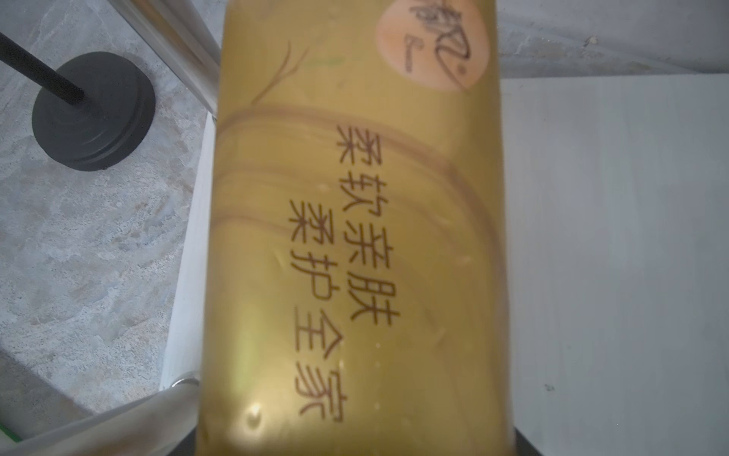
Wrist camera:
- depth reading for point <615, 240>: 13 centimeters.
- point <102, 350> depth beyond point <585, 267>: 9 centimeters.
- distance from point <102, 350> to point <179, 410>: 17 centimeters.
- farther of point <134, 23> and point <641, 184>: Point <641, 184>.
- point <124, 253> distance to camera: 23 centimeters.
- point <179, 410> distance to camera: 11 centimeters.
